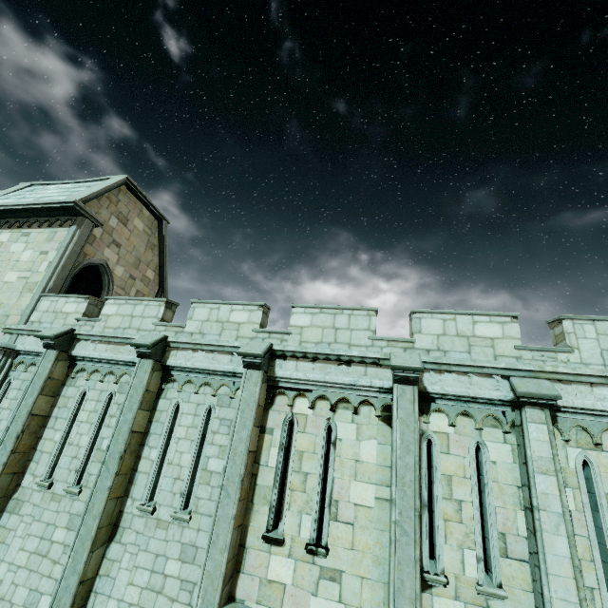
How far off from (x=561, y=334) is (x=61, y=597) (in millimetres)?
12316

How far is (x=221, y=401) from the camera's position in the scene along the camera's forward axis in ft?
26.4

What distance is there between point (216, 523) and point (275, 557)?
4.69 feet

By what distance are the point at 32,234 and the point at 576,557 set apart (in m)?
18.9

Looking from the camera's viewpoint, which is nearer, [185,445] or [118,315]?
[185,445]

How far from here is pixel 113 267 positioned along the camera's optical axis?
14.0 m

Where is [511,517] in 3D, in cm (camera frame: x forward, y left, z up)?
(590, -403, -414)

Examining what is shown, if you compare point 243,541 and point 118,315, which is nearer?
point 243,541

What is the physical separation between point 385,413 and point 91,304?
10.1 metres

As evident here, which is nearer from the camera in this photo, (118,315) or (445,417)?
(445,417)

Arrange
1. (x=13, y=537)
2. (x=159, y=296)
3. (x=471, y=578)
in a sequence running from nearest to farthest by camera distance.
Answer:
(x=471, y=578) < (x=13, y=537) < (x=159, y=296)

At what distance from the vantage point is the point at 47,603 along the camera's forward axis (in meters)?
6.78

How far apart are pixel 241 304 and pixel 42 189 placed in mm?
13226

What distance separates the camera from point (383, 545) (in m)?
6.12

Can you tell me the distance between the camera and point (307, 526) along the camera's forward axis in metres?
6.52

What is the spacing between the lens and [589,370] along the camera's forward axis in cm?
632

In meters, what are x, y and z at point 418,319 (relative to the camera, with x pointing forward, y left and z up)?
(7.66, -2.88, -0.39)

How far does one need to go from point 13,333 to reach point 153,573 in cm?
890

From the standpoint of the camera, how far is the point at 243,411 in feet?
23.8

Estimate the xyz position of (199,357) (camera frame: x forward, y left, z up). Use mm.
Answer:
(8484, 2903, -1498)

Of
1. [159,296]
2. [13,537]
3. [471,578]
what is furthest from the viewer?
[159,296]

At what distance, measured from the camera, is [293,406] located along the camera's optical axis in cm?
762

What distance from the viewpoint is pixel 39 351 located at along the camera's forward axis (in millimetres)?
9727
